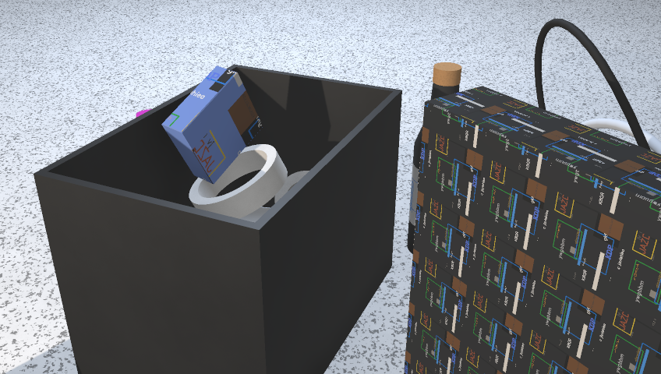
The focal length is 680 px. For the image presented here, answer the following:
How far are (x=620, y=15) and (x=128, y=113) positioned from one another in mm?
1374

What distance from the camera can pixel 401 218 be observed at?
2.960 ft

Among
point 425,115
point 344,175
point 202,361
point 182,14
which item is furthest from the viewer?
point 182,14

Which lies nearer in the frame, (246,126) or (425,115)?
(425,115)

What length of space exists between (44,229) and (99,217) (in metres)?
0.403

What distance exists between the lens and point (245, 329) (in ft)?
1.661

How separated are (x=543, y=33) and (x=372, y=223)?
0.848 feet

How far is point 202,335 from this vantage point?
53.0cm

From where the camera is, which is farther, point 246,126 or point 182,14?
point 182,14

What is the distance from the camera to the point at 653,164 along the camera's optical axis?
1.258 feet

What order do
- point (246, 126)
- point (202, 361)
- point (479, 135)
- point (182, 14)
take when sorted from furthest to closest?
1. point (182, 14)
2. point (246, 126)
3. point (202, 361)
4. point (479, 135)

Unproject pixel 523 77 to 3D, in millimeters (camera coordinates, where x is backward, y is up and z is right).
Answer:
(-1408, 226, 399)

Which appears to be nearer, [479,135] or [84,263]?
[479,135]

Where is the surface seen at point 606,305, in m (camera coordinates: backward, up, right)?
(-0.388, -0.068, 0.157)

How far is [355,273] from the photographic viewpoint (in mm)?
678

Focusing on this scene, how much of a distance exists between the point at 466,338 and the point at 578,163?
0.176 meters

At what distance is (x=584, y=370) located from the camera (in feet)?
1.360

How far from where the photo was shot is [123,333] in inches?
22.48

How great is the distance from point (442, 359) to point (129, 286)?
254 millimetres

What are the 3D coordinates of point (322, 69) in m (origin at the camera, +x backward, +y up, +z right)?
(-1.444, 0.249, -0.017)

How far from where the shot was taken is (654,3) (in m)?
2.001

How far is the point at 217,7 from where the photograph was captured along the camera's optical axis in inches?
75.78

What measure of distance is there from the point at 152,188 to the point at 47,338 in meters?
0.191
